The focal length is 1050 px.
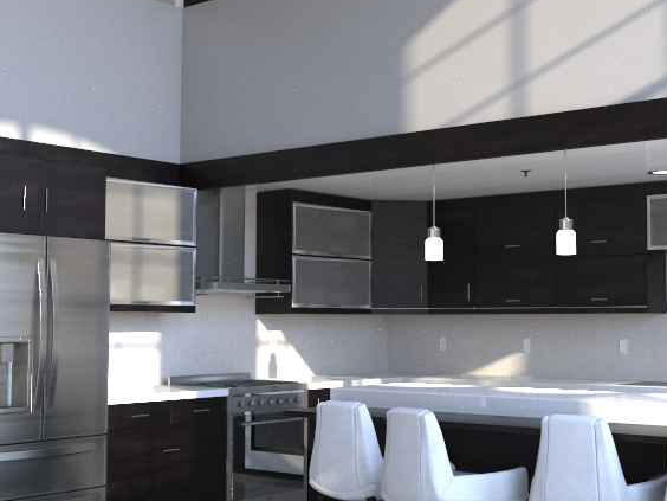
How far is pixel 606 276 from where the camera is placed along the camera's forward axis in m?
7.33

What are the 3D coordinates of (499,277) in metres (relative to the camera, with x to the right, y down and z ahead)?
(1.27, 0.21, 7.92)

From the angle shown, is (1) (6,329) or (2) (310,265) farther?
(2) (310,265)

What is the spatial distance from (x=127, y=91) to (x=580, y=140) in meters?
3.20

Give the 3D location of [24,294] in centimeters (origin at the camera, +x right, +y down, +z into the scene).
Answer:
(-162, 23, 565)

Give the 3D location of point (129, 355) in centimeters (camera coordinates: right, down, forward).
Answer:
(-133, 69, 700)

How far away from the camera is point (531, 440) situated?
4.75 metres

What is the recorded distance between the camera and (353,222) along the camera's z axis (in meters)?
8.20

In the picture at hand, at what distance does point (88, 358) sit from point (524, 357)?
360cm

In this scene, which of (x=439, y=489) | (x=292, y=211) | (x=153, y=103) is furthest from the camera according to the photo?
(x=292, y=211)

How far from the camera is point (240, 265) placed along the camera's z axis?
290 inches

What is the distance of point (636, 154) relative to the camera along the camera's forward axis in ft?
19.7

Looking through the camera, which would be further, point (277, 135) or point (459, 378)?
point (459, 378)

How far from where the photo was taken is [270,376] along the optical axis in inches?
313

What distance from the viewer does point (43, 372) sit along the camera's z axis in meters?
5.67

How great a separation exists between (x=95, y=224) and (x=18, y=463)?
1.38m

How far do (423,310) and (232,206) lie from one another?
1916mm

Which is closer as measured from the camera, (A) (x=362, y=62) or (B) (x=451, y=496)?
(B) (x=451, y=496)

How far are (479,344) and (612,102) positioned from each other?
354 cm

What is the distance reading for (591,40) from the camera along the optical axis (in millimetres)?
5294

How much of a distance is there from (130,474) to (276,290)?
1.72m

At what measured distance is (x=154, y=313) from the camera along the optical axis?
717 cm

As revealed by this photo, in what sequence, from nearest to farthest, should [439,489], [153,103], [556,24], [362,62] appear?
[439,489], [556,24], [362,62], [153,103]
